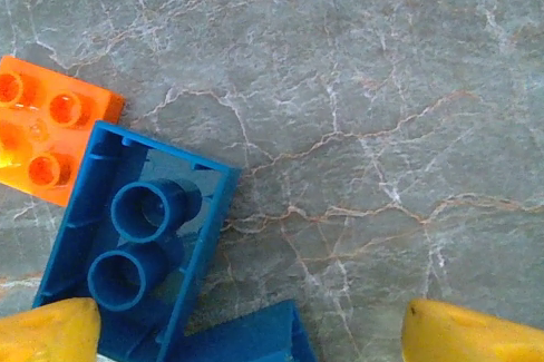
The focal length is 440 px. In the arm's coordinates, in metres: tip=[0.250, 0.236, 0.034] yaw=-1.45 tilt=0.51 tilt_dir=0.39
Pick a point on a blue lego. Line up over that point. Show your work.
Blue lego: pixel (146, 213)
Spot straight below the gripper: (252, 320)
Gap right in the image ≈ -0.027 m
Gap up in the image ≈ 0.022 m
Image right, in the arm's axes = (cos(yaw), sin(yaw)) = (cos(-1.45), sin(-1.45)) = (0.121, -0.993)
Image up, in the arm's axes = (-sin(yaw), cos(yaw)) = (0.993, 0.121)
Move = gap right * image right + gap up * image up = -0.027 * (0.121, -0.993) + 0.022 * (0.993, 0.121) = (0.019, 0.029) m
Target = tip + move = (0.250, 0.236) + (0.019, 0.029) = (0.269, 0.265) m
Length of the move = sqrt(0.019^2 + 0.029^2) = 0.035 m
Lined up before the move (within 0.02 m)? 0.035 >= 0.02, so no
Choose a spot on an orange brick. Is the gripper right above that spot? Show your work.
Orange brick: pixel (29, 143)
Spot straight below the gripper: (252, 320)
Gap right in the image ≈ -0.058 m
Gap up in the image ≈ 0.039 m
Image right, in the arm's axes = (cos(yaw), sin(yaw)) = (cos(-1.45), sin(-1.45)) = (0.121, -0.993)
Image up, in the arm's axes = (-sin(yaw), cos(yaw)) = (0.993, 0.121)
Move = gap right * image right + gap up * image up = -0.058 * (0.121, -0.993) + 0.039 * (0.993, 0.121) = (0.032, 0.062) m
Target = tip + move = (0.250, 0.236) + (0.032, 0.062) = (0.282, 0.298) m
Length of the move = sqrt(0.032^2 + 0.062^2) = 0.070 m
Lined up (within 0.02 m)? 0.070 >= 0.02, so no
